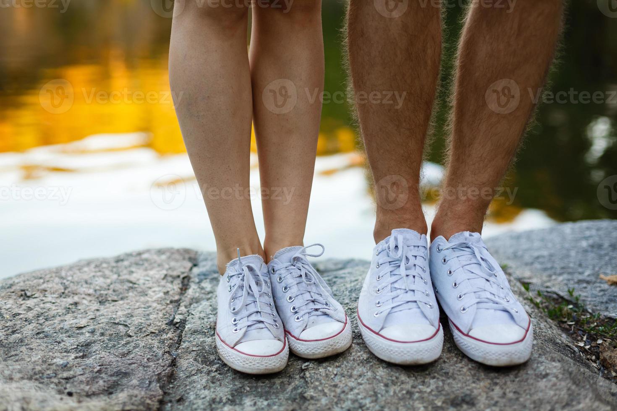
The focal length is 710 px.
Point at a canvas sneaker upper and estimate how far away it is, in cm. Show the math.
Pixel: (476, 290)
Endpoints: (440, 236), (511, 342)
Span in pixels = √((511 - 440)² + (342 - 236)²) = 128 px
True span ≈ 16.8 cm
Distance from the camera = focal length × true span / span in pixels = 710 × 16.8 / 128 = 93.2 cm
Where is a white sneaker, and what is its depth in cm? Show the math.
Pixel: (401, 303)
Endpoints: (397, 228), (405, 364)
Span in pixels = √((405 - 397)² + (364 - 228)²) = 136 px
True span ≈ 17.7 cm
Distance from the camera = focal length × true span / span in pixels = 710 × 17.7 / 136 = 92.4 cm
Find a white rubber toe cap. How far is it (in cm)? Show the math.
Pixel: (408, 332)
Endpoints: (379, 333), (436, 331)
Span in pixels = √((436 - 379)² + (333 - 331)²) = 57 px
True span ≈ 7.1 cm
Distance from the camera = focal length × true span / span in pixels = 710 × 7.1 / 57 = 88.4 cm
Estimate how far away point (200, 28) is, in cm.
91.9
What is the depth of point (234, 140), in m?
0.963
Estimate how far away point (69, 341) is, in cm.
98.3
